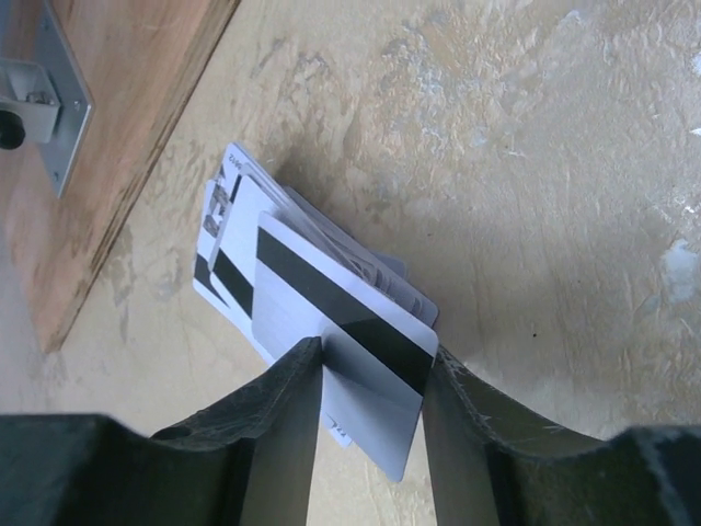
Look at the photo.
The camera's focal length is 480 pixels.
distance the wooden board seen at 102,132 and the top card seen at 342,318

Straight-line distance, the wooden board seen at 102,132 to the top card seen at 342,318: 0.256 metres.

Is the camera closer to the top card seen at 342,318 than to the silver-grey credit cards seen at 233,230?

yes

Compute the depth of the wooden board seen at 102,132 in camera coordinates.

The wooden board seen at 102,132 appears at a camera distance of 0.314 metres.

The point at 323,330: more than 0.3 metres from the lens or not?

no

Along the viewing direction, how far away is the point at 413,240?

The distance from the camera to the point at 413,240 is 0.174 metres.

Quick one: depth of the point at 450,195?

From where the picture was taken, the point at 450,195 is about 0.161 metres away.

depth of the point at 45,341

The camera's distance to the point at 45,341 comes out to 0.460 metres.

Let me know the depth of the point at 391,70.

Looking through the camera, the point at 391,70 is about 0.172 metres away.

